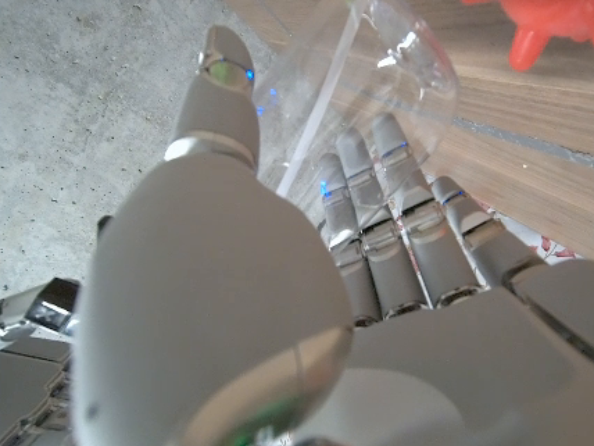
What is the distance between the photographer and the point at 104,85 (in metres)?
0.66

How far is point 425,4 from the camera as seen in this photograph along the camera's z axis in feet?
0.69

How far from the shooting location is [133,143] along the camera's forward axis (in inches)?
28.24

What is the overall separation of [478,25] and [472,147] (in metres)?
0.19

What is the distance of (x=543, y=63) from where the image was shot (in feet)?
0.56

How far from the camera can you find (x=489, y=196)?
45.7 cm

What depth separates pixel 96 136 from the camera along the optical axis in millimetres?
691

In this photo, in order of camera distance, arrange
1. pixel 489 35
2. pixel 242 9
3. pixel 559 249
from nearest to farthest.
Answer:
pixel 489 35
pixel 559 249
pixel 242 9

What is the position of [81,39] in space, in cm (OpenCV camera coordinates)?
(-37.5, -29.7, 62.3)

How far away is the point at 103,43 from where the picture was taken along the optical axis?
63.3 cm

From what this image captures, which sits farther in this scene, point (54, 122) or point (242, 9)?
point (54, 122)

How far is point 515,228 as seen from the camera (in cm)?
47.4

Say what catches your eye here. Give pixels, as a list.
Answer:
- clear plastic bottle (380, 56)

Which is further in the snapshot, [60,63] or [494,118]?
[60,63]

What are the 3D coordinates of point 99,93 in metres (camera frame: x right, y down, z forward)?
(-0.371, -0.225, 0.663)

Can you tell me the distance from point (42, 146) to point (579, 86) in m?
0.82

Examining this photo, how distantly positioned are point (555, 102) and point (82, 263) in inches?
35.78

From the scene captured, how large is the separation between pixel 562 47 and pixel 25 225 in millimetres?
901
